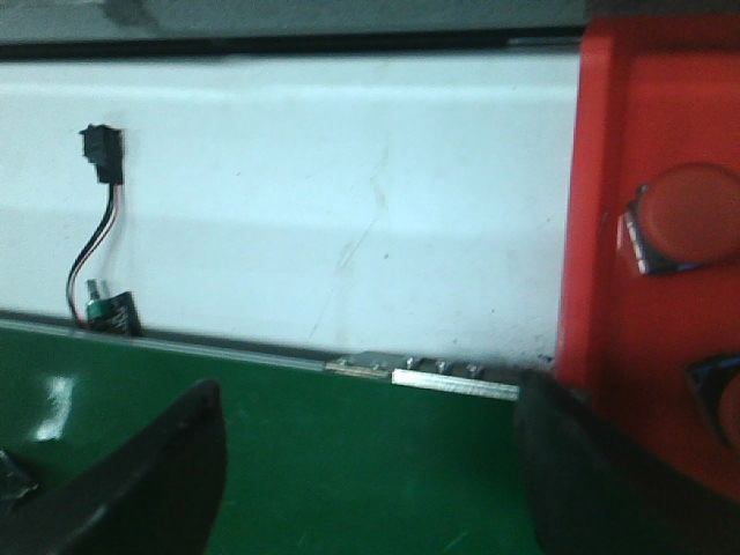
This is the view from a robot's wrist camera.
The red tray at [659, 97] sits 9.8 inches from the gripper's fingertips.
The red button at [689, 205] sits 6.1 inches from the gripper's fingertips.
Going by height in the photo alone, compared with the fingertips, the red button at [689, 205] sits higher.
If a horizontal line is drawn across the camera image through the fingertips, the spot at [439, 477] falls below it.
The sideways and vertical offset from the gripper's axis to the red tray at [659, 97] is 5.5 inches to the right and 1.9 inches up.
